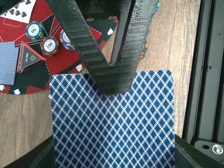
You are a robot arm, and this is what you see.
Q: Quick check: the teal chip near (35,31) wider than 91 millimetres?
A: no
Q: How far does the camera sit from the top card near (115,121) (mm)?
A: about 65 millimetres
